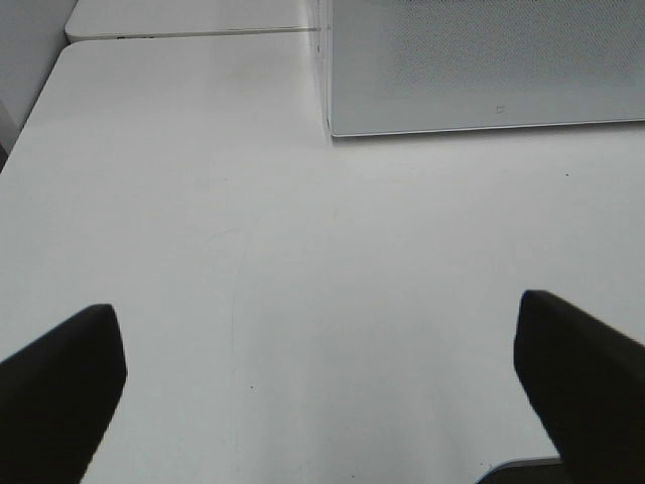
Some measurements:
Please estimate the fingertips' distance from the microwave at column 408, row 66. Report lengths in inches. about 15.7 inches
